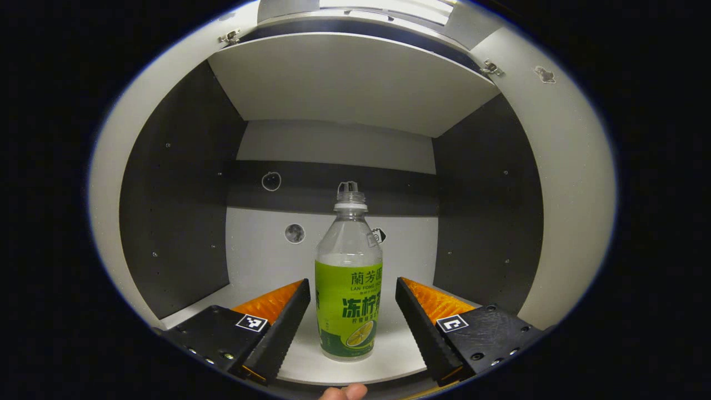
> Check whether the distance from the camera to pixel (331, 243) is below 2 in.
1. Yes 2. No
2. No
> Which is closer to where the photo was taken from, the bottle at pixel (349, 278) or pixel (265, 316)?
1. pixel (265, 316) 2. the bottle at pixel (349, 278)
1. pixel (265, 316)
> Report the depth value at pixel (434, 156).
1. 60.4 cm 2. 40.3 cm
2. 40.3 cm
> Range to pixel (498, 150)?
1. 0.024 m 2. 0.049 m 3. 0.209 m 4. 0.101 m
3. 0.209 m
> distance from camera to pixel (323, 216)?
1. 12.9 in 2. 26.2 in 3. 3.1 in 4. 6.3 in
1. 12.9 in
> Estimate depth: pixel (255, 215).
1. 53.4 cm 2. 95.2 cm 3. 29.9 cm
3. 29.9 cm
